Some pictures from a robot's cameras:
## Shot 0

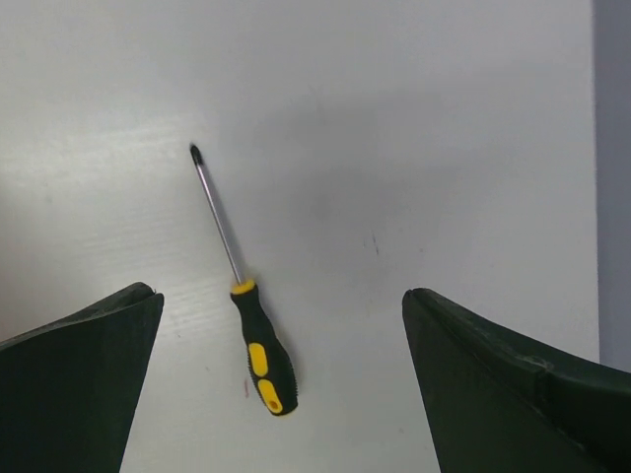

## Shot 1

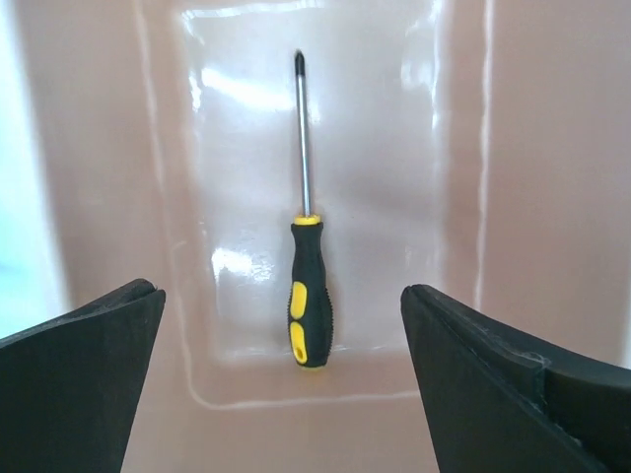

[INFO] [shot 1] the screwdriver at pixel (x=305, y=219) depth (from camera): 10 in.
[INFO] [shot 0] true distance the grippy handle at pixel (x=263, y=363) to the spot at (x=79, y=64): 9 in.
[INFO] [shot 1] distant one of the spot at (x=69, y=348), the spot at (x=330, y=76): The spot at (x=330, y=76).
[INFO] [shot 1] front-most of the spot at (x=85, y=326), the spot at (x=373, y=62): The spot at (x=85, y=326).
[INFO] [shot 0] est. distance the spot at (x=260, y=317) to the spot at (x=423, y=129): 7 in.
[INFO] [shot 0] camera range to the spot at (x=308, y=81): 11 in.
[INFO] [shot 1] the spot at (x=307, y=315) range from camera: 11 in.
